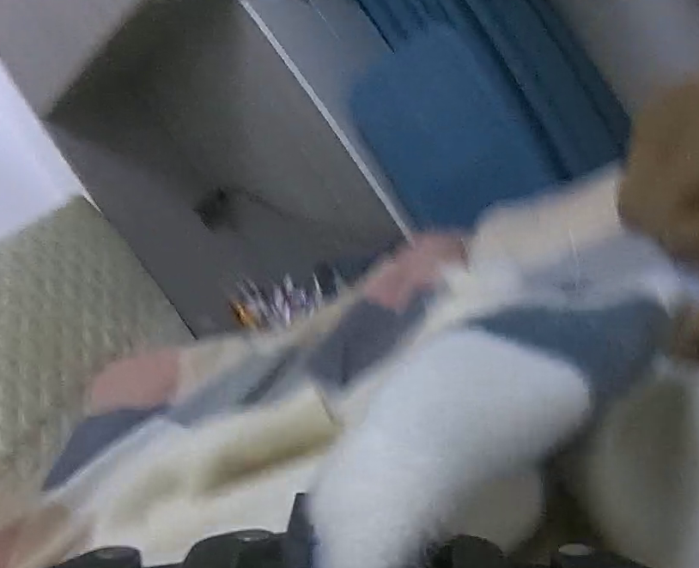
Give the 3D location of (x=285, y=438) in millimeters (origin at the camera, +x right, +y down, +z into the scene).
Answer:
(-51, 121, 490)

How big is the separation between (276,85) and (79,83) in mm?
507

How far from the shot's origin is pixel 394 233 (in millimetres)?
1688

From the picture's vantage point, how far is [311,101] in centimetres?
159.9

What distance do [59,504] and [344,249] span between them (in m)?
1.168

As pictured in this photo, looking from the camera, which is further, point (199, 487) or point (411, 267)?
point (411, 267)

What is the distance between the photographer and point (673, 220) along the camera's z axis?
1.500 feet

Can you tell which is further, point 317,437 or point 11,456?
point 11,456

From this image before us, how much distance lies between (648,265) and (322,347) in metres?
0.421

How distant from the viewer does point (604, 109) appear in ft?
6.872

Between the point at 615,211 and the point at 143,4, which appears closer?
the point at 615,211

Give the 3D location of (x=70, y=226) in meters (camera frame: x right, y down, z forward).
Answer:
(-0.636, -0.145, 1.357)

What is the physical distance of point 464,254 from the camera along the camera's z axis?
874mm

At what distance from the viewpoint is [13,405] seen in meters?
1.066

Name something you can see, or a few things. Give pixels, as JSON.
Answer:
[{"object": "fluffy blanket", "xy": [413, 441]}]

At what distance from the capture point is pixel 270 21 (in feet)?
5.238

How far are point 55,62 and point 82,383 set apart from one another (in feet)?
2.589

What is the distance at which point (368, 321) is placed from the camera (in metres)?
0.832
